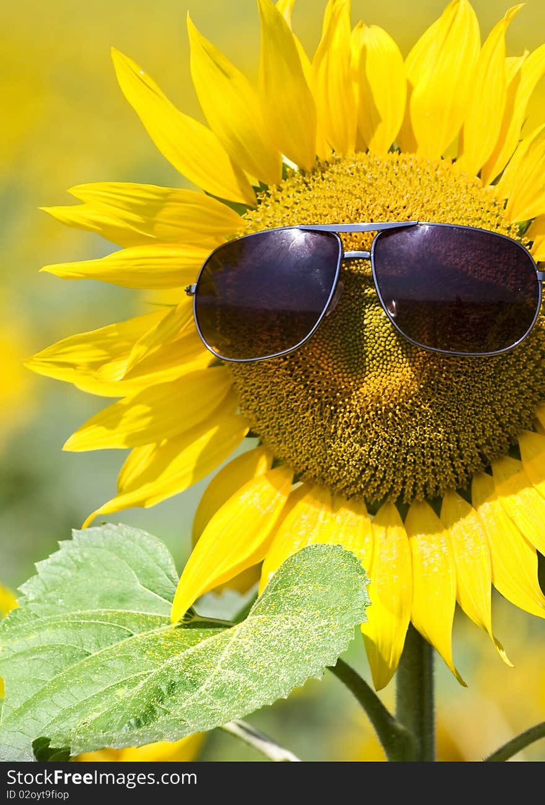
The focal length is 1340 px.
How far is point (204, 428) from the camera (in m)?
0.53
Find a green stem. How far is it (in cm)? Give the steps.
Position in the image: (416, 694)
Endpoints: (410, 624), (421, 761)
Size in pixels = sqrt((421 - 410)**2 + (761 - 624)**2) = 137 px
Actual size ~ 5.2 cm
Depth = focal length * actual size / size in pixels = 1340 * 5.2 / 137 = 50.9 cm
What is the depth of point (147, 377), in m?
0.52
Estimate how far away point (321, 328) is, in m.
0.49
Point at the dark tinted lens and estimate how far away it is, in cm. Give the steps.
Position in the image: (456, 286)
Endpoints: (374, 261), (534, 312)
Size in pixels = sqrt((534 - 374)**2 + (312 - 261)**2) = 168 px
Actual size ~ 5.9 cm
Depth = focal length * actual size / size in pixels = 1340 * 5.9 / 168 = 47.1 cm
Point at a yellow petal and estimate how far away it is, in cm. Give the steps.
Position in the image: (148, 214)
Endpoints: (42, 208), (243, 222)
Size in pixels = sqrt((243 - 42)**2 + (222 - 208)**2) = 201 px
Actual size ~ 7.5 cm
Depth = focal length * actual size / size in pixels = 1340 * 7.5 / 201 = 50.0 cm
